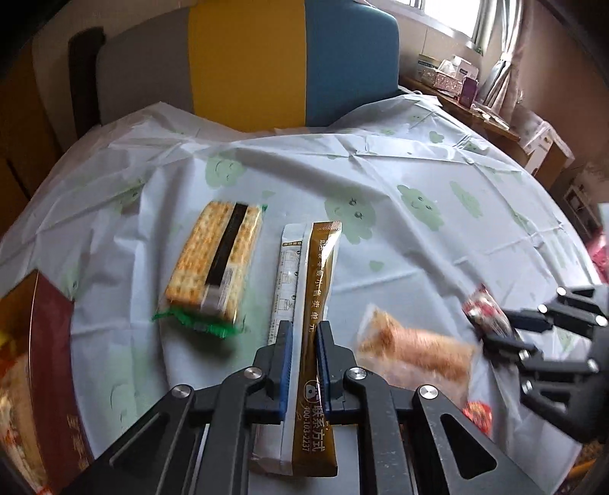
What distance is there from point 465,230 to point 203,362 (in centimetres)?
27.3

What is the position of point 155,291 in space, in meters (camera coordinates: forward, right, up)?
(0.145, -0.106, -0.019)

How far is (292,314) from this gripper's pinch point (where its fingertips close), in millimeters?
9

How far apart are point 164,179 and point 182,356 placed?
6.76 inches

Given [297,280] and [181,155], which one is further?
[181,155]

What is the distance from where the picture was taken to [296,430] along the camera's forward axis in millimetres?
93

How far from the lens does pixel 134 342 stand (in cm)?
12.3

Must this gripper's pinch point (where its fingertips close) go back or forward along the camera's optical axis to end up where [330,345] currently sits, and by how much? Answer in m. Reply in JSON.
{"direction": "back", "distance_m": 0.031}

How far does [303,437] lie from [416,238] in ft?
0.589

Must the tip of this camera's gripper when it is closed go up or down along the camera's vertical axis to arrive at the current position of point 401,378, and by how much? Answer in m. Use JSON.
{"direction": "down", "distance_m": 0.026}

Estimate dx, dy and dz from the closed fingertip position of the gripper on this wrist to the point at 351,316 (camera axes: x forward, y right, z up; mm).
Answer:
(17, 32, 2)

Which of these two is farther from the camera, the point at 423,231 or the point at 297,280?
the point at 423,231

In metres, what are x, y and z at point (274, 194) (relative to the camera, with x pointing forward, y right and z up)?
(0.209, -0.025, 0.066)

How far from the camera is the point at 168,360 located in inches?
4.63

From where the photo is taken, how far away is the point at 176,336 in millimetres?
126

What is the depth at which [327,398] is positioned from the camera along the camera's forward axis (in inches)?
2.89

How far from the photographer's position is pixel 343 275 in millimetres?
166

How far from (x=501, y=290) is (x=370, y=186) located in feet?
0.575

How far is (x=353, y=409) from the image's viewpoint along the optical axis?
0.066m

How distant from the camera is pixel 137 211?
0.174 meters

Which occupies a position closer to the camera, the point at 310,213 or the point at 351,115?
the point at 310,213

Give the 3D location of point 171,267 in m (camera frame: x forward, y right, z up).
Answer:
(0.150, -0.094, -0.001)

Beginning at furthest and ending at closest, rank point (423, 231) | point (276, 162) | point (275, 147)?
point (275, 147)
point (276, 162)
point (423, 231)

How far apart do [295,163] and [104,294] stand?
0.220 metres

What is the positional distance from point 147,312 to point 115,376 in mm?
54

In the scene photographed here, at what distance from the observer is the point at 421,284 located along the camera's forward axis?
16.7 centimetres

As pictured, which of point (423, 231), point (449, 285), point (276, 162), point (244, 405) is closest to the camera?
point (244, 405)
